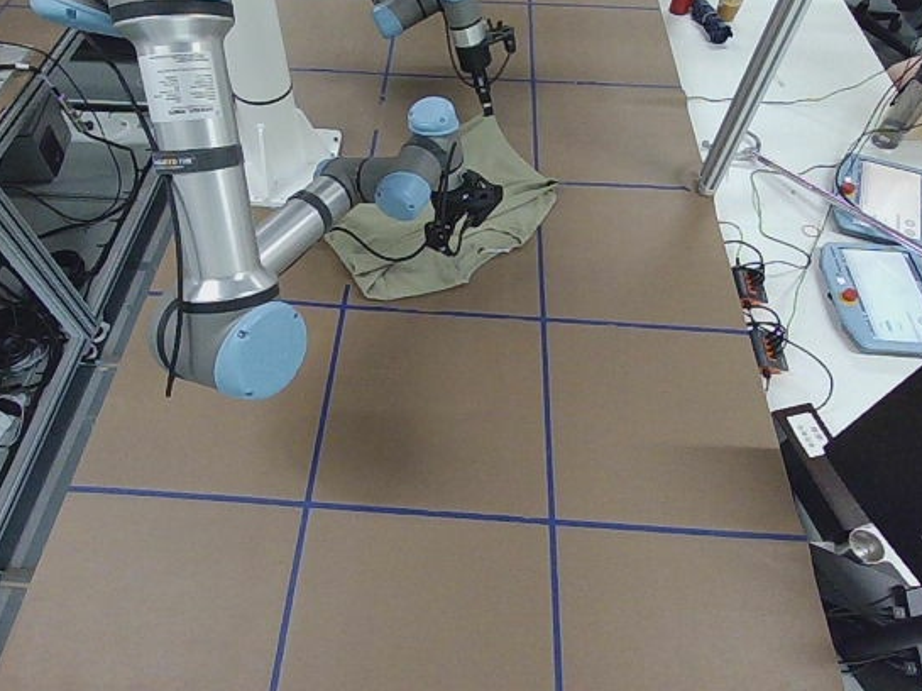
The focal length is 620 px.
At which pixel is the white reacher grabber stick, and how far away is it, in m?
(839, 204), 1.528 m
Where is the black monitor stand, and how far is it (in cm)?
(877, 625), 97.3 cm
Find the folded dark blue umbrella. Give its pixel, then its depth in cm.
(702, 12), 203.2 cm
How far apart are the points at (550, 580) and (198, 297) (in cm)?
66.5
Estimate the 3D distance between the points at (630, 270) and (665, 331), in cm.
15.9
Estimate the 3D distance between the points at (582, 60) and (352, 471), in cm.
135.1
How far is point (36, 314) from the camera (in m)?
2.020
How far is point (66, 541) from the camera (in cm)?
98.5
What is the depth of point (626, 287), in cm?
128.7
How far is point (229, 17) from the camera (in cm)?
61.5
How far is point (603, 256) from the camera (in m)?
1.331
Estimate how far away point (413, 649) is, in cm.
89.8
